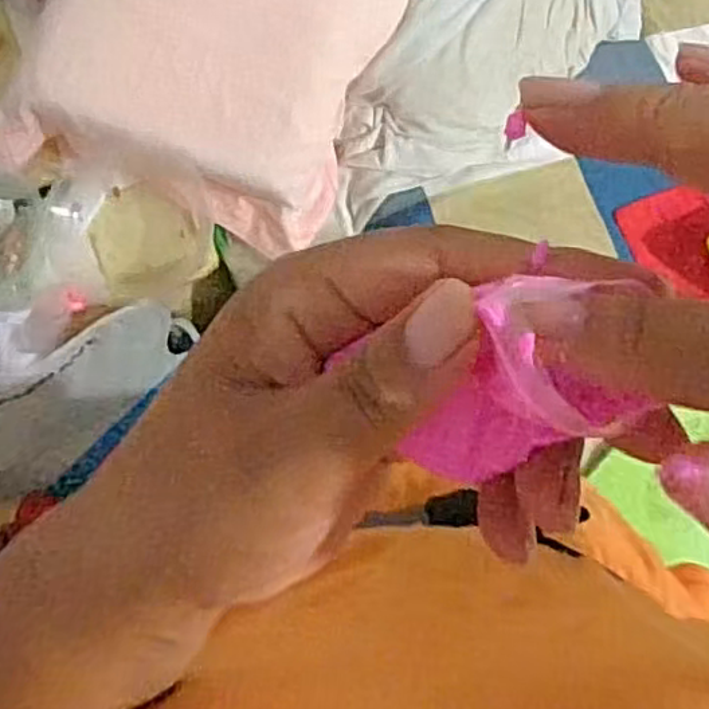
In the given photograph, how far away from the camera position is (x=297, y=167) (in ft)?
2.87

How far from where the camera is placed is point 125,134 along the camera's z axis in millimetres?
850

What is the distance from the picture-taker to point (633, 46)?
978 millimetres

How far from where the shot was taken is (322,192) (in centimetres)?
91.6

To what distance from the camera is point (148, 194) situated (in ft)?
2.98

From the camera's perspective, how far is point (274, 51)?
0.83 m

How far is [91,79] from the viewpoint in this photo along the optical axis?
2.694 feet

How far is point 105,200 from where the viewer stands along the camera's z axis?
90.5cm
